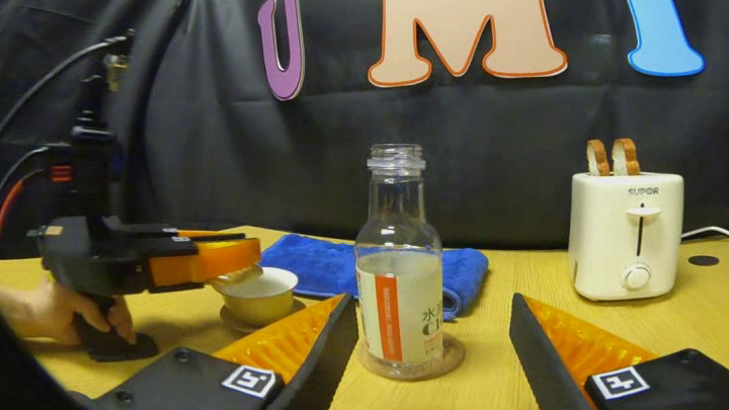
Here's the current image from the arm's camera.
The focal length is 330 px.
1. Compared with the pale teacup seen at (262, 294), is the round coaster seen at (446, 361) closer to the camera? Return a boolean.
True
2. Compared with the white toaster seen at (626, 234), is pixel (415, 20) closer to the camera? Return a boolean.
False
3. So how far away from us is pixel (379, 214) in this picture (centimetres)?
23.1 centimetres
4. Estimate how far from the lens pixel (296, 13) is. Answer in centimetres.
53.8 centimetres
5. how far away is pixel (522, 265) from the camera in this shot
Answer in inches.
19.3 inches
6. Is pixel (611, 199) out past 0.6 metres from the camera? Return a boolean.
False
